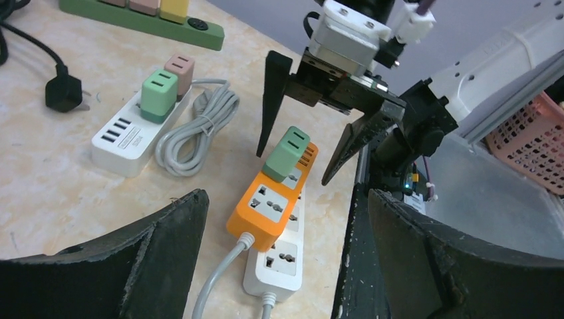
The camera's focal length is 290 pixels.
Measured at the fingertips, my distance to the mint-green USB plug is 13 centimeters.
From the fingertips, the distance to the white strip @ (282, 259) comes to 16 centimeters.
Projected onto the approach axis, the distance from the fingertips to the orange power strip @ (269, 202) comes to 7 centimeters.
